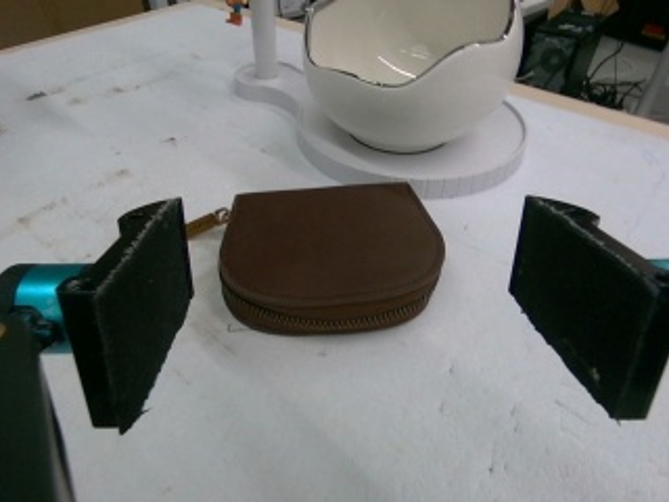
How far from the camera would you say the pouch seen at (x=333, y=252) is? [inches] 8.3
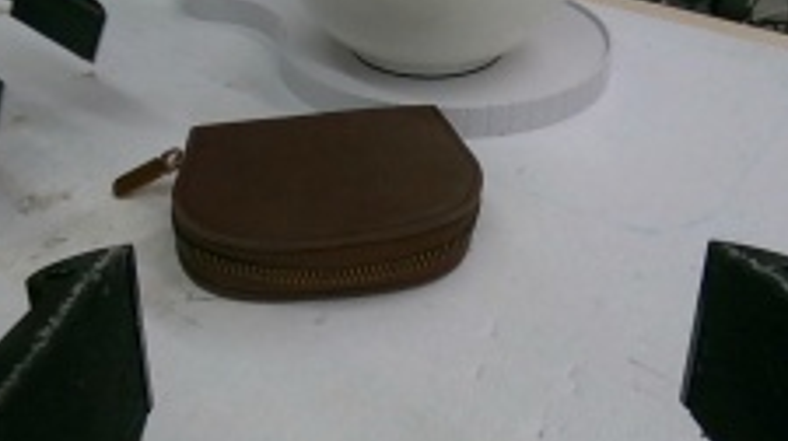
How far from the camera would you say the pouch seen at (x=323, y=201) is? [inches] 9.8
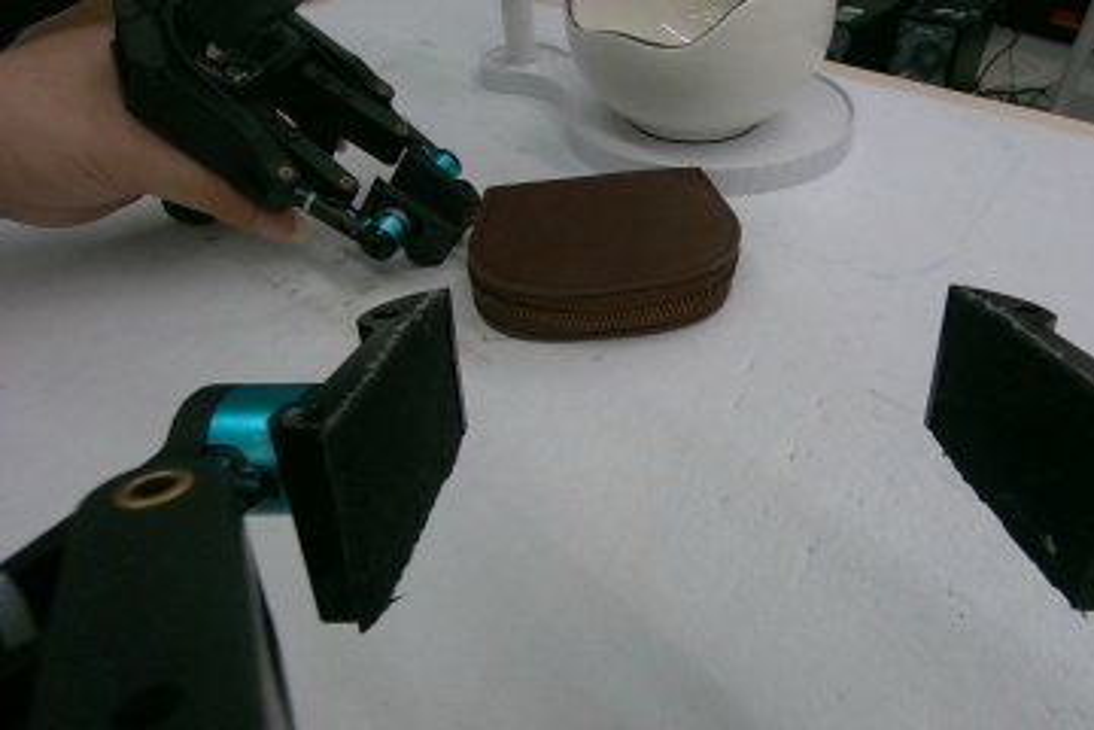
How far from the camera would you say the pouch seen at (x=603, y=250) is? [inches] 9.7
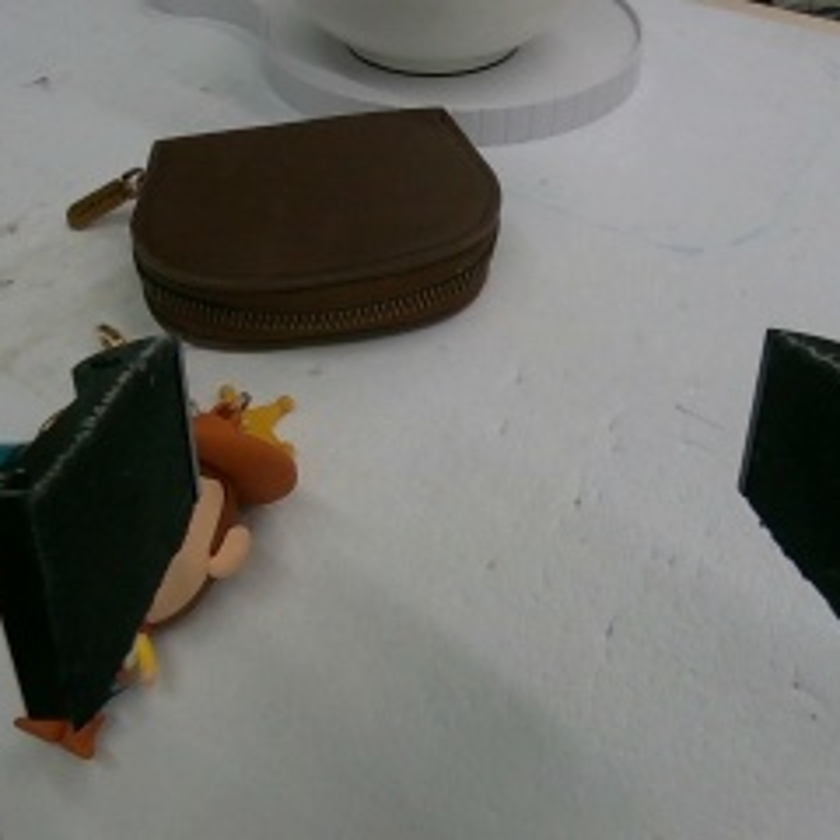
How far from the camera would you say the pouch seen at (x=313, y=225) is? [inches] 8.2
